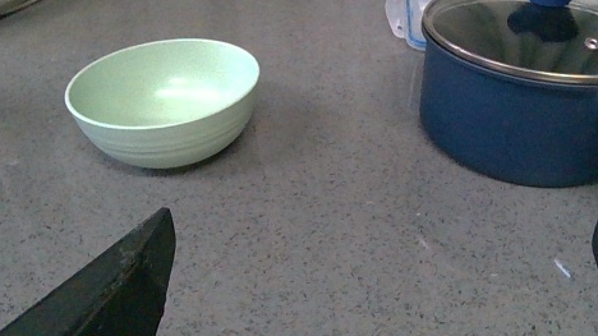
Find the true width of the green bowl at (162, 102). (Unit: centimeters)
approximately 12.2cm
